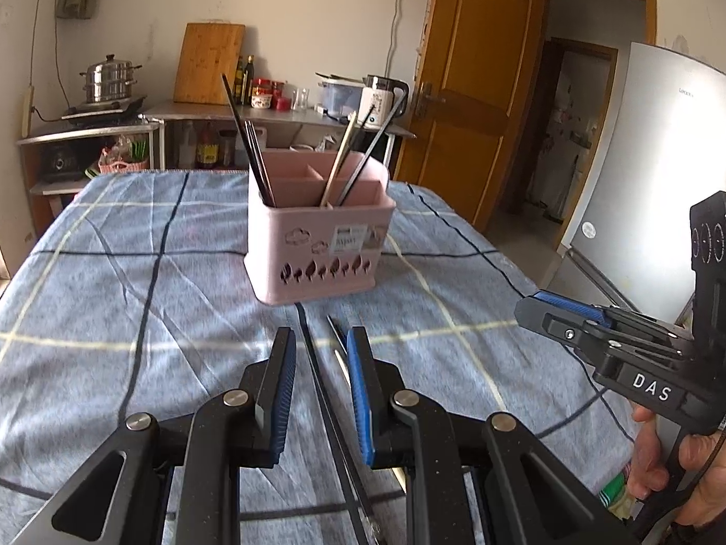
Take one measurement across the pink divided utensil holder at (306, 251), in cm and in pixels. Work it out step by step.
Actual size: about 17.1 cm
Edge pixels: (318, 297), (322, 152)
Size in pixels = sqrt((322 - 318)^2 + (297 - 152)^2) = 145 px
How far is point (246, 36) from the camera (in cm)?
134.7
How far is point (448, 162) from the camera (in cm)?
162.3
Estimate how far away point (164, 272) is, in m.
0.343
